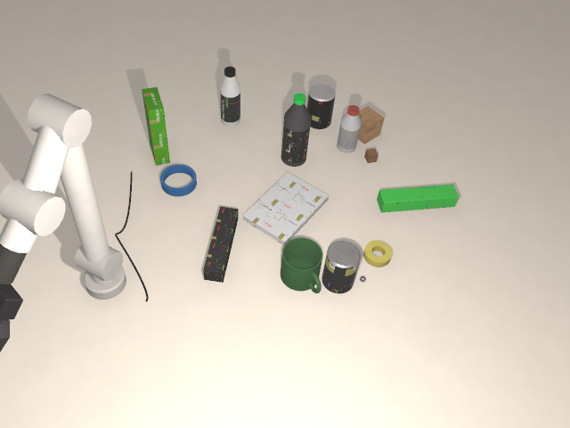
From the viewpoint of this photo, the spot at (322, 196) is 1.55m away.
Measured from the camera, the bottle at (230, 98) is 1.64m away.
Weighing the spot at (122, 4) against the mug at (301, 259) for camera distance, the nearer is the mug at (301, 259).
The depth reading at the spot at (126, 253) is 1.41m.
